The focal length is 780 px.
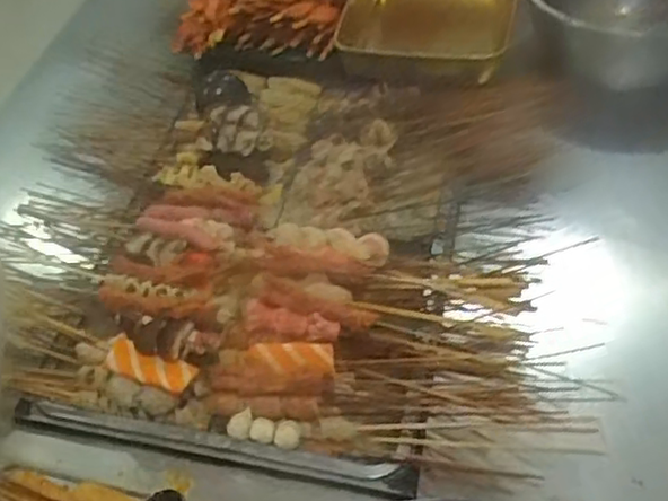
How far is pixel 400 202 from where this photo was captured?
3.069 ft

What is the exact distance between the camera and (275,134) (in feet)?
3.323

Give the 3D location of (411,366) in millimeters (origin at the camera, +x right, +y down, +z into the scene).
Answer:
(75, 114, 774)

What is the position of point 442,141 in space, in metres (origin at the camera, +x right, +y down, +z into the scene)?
(0.132, -0.133, 0.982)

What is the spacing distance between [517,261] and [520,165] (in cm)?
15.3

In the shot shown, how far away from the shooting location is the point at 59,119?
98.5cm

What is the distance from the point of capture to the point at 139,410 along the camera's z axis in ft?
2.511

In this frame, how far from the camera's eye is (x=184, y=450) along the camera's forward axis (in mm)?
752

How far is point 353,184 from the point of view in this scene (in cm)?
94.2

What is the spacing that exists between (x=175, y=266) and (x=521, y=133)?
47.3cm

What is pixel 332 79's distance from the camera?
43.21 inches

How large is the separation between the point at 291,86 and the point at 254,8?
0.125 meters

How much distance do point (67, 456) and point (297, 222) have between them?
1.255ft

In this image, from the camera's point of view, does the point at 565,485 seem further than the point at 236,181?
No

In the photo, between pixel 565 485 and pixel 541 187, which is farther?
pixel 541 187

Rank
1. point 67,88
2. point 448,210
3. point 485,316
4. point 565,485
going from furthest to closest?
point 67,88, point 448,210, point 485,316, point 565,485

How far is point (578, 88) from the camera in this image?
106.3 cm

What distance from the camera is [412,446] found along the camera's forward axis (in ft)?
2.403

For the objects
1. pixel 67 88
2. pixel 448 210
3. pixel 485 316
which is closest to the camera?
pixel 485 316

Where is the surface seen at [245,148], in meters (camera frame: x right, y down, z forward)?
(-0.110, -0.127, 0.970)

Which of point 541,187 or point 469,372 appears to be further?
point 541,187

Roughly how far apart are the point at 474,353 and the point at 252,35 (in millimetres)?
574

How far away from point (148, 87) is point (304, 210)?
0.319m
